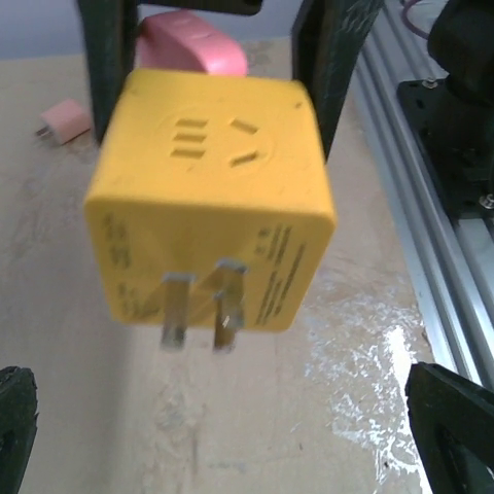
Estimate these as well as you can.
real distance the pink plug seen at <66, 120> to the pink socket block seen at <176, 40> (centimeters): 36
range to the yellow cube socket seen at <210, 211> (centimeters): 9
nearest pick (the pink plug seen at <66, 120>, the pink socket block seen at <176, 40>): pink socket block
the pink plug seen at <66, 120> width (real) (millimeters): 45
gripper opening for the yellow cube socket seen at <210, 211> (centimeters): 6
